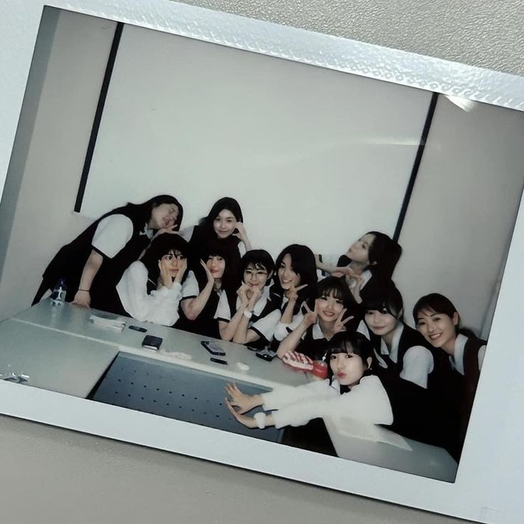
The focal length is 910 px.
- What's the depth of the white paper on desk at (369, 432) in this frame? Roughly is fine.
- Roughly 290 cm.
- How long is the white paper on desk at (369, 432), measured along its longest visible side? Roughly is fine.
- Roughly 27 cm.
